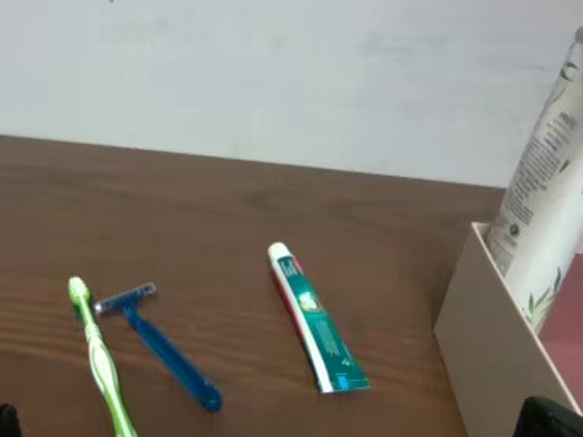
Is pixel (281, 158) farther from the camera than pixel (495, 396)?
Yes
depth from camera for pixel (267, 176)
0.589 m
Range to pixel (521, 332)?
0.252 m
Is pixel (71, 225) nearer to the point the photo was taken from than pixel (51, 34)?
Yes
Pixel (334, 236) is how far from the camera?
0.487 m
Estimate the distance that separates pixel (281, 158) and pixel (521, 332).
0.408 m
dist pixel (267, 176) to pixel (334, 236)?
0.138 m
